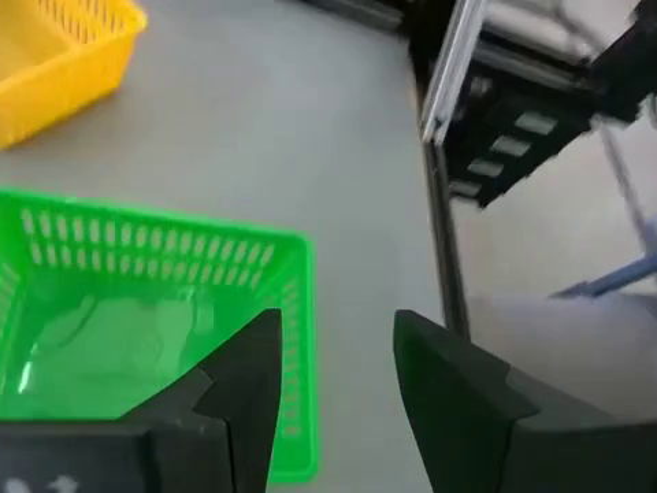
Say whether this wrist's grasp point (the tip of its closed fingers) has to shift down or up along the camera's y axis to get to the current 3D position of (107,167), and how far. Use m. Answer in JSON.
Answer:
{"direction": "up", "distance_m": 0.067}

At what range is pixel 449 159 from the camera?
23.10 inches

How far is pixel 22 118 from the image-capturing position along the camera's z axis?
0.742ft

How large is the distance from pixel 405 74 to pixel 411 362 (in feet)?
1.191

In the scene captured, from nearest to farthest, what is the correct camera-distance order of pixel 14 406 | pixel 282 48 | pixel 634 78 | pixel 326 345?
1. pixel 14 406
2. pixel 326 345
3. pixel 282 48
4. pixel 634 78

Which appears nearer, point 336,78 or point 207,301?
point 207,301

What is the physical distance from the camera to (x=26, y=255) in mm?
199

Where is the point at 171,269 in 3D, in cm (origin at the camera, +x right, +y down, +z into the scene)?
(-8.1, 1.2, 22.2)

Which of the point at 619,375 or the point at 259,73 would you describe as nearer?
the point at 259,73

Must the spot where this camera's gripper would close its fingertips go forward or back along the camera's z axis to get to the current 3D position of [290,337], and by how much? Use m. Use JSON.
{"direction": "forward", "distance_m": 0.101}

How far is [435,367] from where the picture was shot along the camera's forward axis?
8.2cm

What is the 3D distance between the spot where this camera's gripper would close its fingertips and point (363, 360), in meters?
0.154

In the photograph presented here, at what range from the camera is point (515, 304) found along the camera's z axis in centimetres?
66.0

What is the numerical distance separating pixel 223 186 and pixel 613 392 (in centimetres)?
59.1

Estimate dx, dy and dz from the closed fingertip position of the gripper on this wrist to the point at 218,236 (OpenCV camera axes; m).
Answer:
(-0.055, -0.025, 0.097)

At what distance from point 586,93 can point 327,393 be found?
0.472 meters

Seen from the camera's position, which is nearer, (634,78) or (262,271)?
(262,271)

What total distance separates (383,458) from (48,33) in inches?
12.97

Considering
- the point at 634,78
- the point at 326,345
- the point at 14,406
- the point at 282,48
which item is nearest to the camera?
the point at 14,406

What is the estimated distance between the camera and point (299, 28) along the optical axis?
1.234 feet

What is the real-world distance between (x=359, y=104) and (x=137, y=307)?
0.786 feet

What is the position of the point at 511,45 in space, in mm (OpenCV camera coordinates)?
(201, -222, 504)

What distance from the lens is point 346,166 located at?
0.328 m

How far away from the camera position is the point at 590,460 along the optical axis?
0.151 feet

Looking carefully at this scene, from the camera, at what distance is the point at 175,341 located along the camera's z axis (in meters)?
0.217

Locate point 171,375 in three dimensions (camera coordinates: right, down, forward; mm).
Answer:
(-76, 62, 208)

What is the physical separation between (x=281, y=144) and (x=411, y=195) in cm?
10.5
